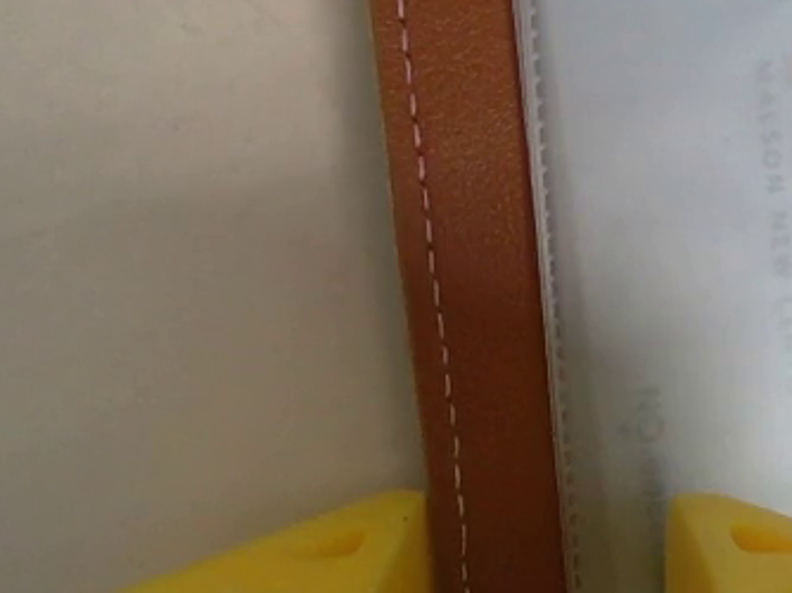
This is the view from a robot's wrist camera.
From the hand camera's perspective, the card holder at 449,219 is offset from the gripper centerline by 0.032 meters up.
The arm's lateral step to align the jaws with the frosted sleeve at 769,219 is 0.022 meters to the right.
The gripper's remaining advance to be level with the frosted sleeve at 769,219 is 0.015 meters.
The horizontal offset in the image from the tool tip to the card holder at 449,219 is 0.009 meters to the left.
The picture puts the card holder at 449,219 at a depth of 0.087 meters.
